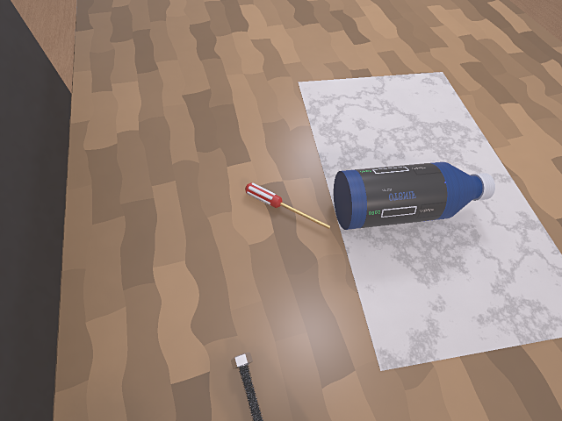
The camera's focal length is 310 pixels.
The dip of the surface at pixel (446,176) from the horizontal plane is 5°.
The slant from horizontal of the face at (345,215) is 90°.
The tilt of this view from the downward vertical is 30°.
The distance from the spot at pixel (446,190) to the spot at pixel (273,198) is 179 millimeters.
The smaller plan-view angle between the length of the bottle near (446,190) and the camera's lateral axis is 8°.
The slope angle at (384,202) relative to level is 41°.
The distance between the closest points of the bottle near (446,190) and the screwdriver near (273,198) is 12 millimeters.
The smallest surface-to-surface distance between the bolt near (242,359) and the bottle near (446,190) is 152 millimeters.
